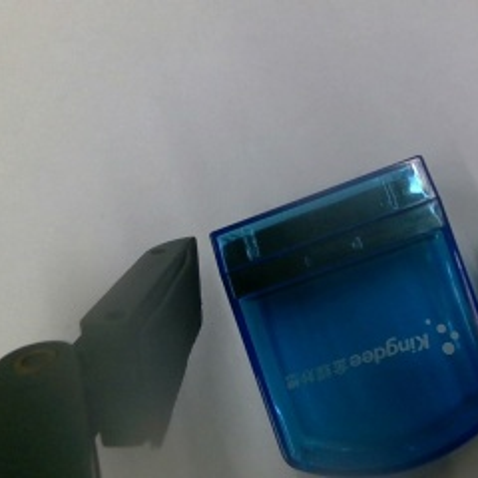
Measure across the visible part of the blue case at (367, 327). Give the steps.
Physical size ≈ 4.7 cm
Endpoints: (254, 368), (470, 291)
Size in pixels = √((470 - 254)² + (368 - 291)²) = 229 px
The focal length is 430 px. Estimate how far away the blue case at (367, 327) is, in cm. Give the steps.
Depth = focal length × physical size / size in pixels = 430 × 4.7 / 229 = 8.8 cm
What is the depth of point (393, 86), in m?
0.114
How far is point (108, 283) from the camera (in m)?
0.126
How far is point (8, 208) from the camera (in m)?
0.138
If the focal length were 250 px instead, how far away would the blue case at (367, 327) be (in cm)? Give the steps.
Depth = focal length × physical size / size in pixels = 250 × 4.7 / 229 = 5.1 cm
